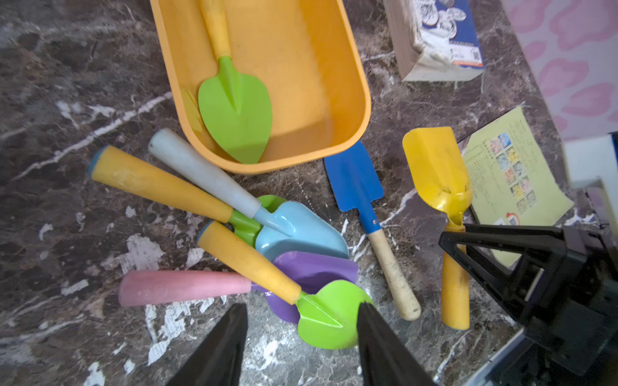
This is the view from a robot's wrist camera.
farther from camera: the spot at pixel x=179, y=250 than the spot at pixel x=128, y=292?
yep
farther from camera: the spot at pixel x=309, y=48 than the spot at pixel x=84, y=151?
yep
farther from camera: the spot at pixel x=95, y=233 than the spot at pixel x=431, y=275?
nope
The spot at pixel x=181, y=304 is how far from the camera?
198 mm
